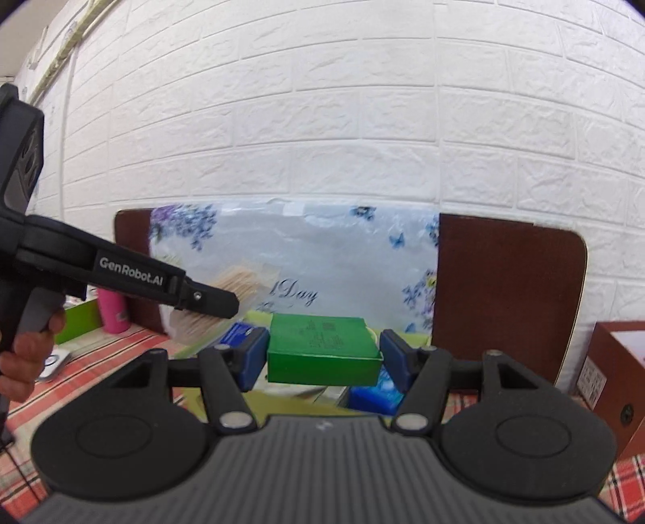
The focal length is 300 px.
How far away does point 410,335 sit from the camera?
0.361 metres

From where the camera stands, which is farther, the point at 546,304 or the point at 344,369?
the point at 546,304

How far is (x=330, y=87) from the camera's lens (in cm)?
36.1

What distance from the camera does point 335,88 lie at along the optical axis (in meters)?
0.359

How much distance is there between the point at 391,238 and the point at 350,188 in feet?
0.285

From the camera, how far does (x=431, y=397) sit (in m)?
0.065

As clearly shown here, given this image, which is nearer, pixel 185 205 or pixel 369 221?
pixel 369 221

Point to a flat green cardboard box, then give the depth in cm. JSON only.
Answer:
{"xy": [323, 349], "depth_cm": 12.9}

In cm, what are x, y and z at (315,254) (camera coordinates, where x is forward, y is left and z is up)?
(39.3, 1.0, 0.8)

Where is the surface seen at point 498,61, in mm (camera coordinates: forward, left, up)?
(276, -228, 260)

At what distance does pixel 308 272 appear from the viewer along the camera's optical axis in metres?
0.401

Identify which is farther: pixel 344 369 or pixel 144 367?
pixel 344 369

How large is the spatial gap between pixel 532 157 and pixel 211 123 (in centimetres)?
47.8

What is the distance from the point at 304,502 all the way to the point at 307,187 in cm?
39.4

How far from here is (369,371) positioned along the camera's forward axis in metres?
0.128

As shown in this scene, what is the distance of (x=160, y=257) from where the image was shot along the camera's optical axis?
49.3 cm

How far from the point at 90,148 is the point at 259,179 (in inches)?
22.31

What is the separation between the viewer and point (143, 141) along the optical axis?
494 mm
